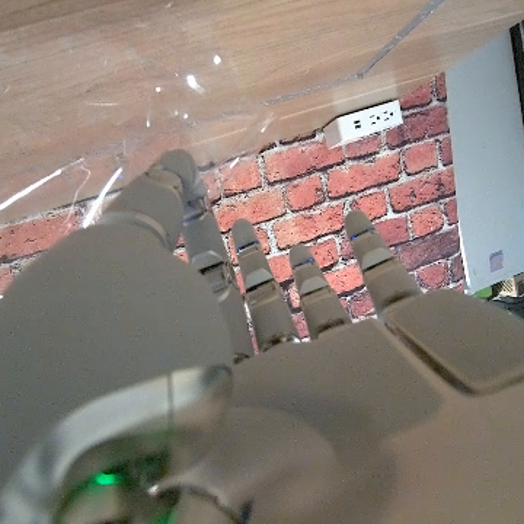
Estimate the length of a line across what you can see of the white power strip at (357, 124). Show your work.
Real size ≈ 15.0 cm
Opposite edges: (325, 136), (399, 111)
Size in the image = √((399 − 325)² + (136 − 111)²) = 78 px
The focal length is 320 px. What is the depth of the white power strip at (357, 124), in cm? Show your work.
Depth = focal length × real size / size in the image = 320 × 15.0 / 78 = 61.5 cm
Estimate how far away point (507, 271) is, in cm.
159.0
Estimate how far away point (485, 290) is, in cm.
167.1
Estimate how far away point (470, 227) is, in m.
1.52
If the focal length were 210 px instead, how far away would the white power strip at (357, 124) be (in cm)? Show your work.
Depth = focal length × real size / size in the image = 210 × 15.0 / 78 = 40.4 cm
